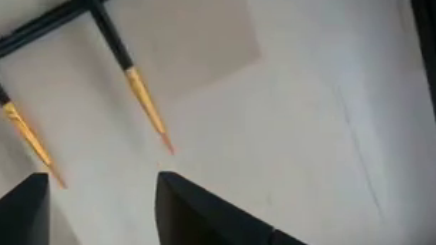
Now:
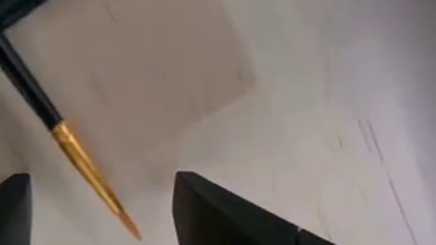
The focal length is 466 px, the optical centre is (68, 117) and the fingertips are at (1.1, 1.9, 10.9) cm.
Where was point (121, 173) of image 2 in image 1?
[166, 106]
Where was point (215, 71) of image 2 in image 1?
[235, 46]
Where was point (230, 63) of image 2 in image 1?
[243, 43]
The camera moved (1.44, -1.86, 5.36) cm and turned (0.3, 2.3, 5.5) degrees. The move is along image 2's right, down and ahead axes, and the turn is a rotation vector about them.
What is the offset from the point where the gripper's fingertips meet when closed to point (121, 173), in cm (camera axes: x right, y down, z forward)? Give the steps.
In image 1: (166, 106)
Lens distortion: small
Without the rotation = (166, 106) rotated by (-0.3, -2.3, -5.5) degrees = (145, 100)
Shift in y = 100 - 173 = -73 px
Pixels from centre = 100 - 117 = -17 px
Depth = (focal length × move down - pixels from centre × move ahead) / shift = (466 × (-1.86) - (-17) × 5.36) / (-73) = (-866.76 - (-91.12)) / (-73) = -775.64 / (-73) = 10.6 cm
Right of the camera = (x - centre x) × depth / focal length = (121 - 68) × 10.6 / 466 = 1.2 cm
Down from the camera = (y - centre y) × depth / focal length = (173 - 117) × 10.6 / 466 = 1.3 cm
From the fingertips = (right, down, depth) - fingertips = (1.2, 1.3, 10.6) - (1.1, 1.9, 10.9) = (0.1, -0.6, -0.3) cm
Between the fingers? yes
